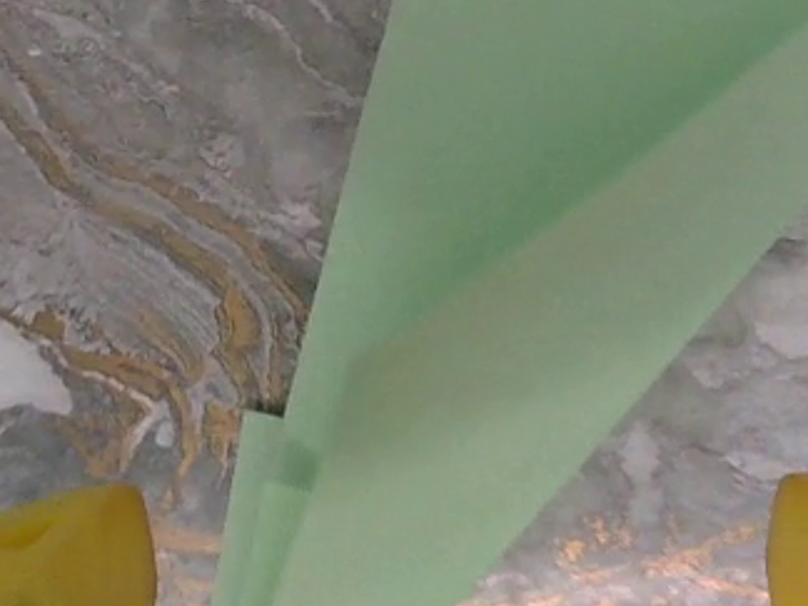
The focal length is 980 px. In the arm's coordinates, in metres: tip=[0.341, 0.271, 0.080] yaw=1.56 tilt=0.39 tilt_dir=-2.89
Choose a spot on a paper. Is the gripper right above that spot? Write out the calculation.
Paper: pixel (652, 28)
Where the gripper would land: (501, 360)
Error right in the picture ≈ 0.024 m
Error up in the picture ≈ 0.050 m
Picture right, in the arm's axes = (cos(yaw), sin(yaw)) = (cos(1.56), sin(1.56)) = (0.011, 1.000)
Picture up, in the arm's axes = (-sin(yaw), cos(yaw)) = (-1.000, 0.011)
Move = error right × picture right + error up × picture up = 0.024 × (0.011, 1.000) + 0.050 × (-1.000, 0.011) = (-0.050, 0.025) m
Goal = tip + move = (0.341, 0.271) + (-0.050, 0.025) = (0.291, 0.296) m
Distance to move = √((-0.050)² + 0.025²) = 0.056 m
Lined up (within 0.02 m)? 0.056 ≥ 0.02, so no
